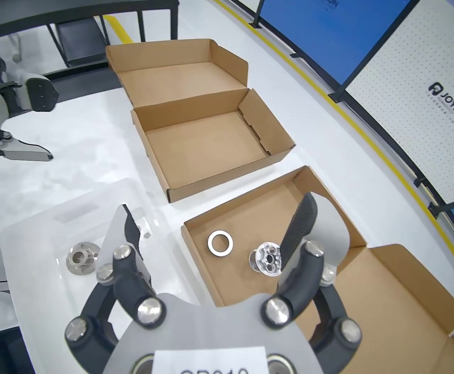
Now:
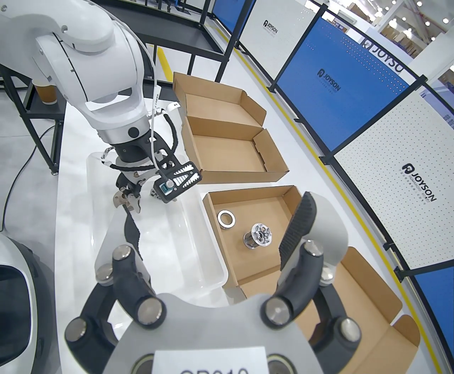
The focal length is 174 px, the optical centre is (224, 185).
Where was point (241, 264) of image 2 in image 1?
hidden
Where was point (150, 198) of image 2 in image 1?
hidden
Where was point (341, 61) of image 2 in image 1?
out of view
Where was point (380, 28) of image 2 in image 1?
out of view
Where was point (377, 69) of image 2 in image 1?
out of view
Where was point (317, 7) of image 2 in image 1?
out of view
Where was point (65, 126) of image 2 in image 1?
out of view
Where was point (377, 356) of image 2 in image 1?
out of view
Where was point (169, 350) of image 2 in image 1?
on the gripper
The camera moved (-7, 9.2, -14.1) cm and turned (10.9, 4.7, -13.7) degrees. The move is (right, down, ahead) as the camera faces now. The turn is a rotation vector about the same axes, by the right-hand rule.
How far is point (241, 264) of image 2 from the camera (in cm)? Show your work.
Match in image 1: hidden, so can't triangulate
Depth ≈ 39.4 cm
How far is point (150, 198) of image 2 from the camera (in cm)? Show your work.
Match in image 1: hidden, so can't triangulate
Depth ≈ 39.4 cm
